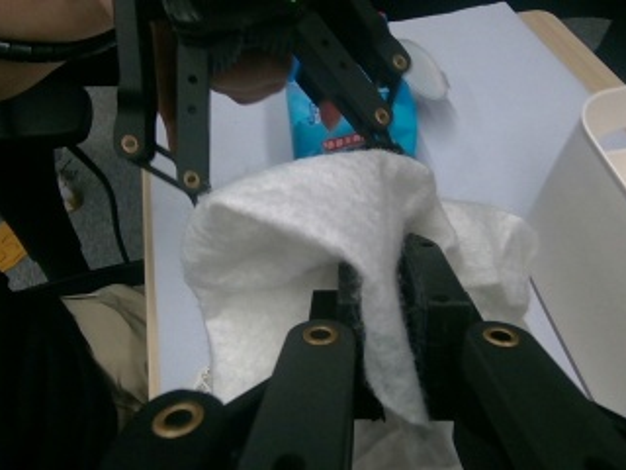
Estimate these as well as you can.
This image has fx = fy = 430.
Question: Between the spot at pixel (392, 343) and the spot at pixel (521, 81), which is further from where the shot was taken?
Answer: the spot at pixel (521, 81)

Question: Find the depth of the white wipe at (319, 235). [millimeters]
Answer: 81 mm

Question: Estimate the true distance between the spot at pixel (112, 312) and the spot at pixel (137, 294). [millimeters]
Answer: 39 mm

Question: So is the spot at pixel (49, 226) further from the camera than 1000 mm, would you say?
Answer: no

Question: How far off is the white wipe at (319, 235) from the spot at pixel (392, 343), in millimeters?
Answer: 24 mm

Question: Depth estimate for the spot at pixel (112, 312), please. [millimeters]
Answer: 449 mm

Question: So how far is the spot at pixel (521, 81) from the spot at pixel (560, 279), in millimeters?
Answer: 303 mm

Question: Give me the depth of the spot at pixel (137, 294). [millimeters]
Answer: 484 mm

